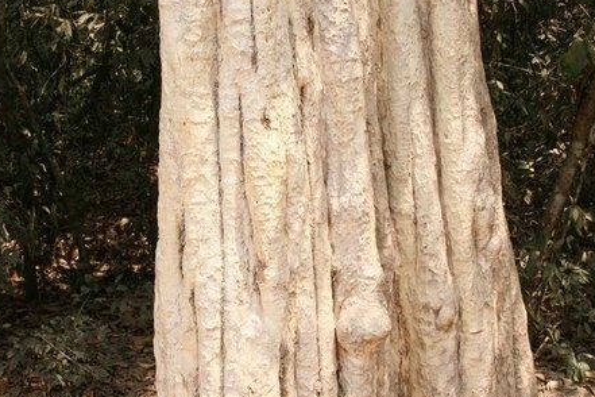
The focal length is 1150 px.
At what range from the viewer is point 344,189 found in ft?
11.0

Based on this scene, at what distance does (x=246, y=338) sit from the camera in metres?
3.22

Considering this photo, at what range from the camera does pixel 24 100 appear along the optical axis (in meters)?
6.04

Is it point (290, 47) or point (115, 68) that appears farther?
point (115, 68)

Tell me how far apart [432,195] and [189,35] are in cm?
95

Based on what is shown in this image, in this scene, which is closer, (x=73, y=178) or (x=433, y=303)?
(x=433, y=303)

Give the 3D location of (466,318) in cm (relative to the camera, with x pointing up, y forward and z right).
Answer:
(-39, 372, 55)

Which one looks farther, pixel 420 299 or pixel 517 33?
pixel 517 33

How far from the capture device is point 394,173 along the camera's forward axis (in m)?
3.58

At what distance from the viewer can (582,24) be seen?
594 centimetres

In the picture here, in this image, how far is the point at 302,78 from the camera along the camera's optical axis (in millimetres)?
3260

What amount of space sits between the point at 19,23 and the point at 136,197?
47.7 inches

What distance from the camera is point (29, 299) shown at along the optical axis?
6.46m

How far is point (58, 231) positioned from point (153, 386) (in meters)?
1.24

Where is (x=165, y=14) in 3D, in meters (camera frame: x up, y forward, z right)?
(0.52, 3.25, -0.38)

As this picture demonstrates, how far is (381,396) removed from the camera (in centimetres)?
355

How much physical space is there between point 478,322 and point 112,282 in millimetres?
3374

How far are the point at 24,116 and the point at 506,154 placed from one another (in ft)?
8.51

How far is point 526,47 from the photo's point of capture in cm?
615

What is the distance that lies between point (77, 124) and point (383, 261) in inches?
132

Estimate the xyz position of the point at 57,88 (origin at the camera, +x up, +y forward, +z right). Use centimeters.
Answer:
(61, 632, -133)
